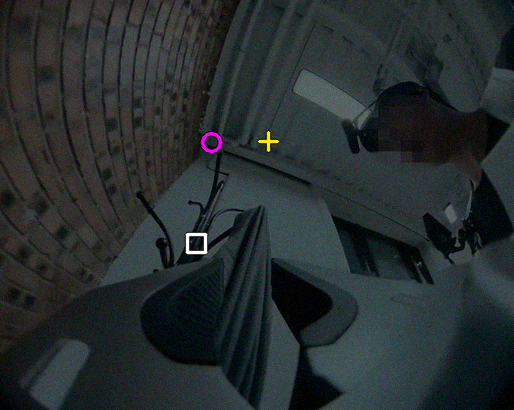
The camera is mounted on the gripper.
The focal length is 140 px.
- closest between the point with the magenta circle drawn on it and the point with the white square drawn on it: the point with the white square drawn on it
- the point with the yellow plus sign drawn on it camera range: 153.6 cm
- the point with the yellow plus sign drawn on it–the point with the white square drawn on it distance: 148.4 cm
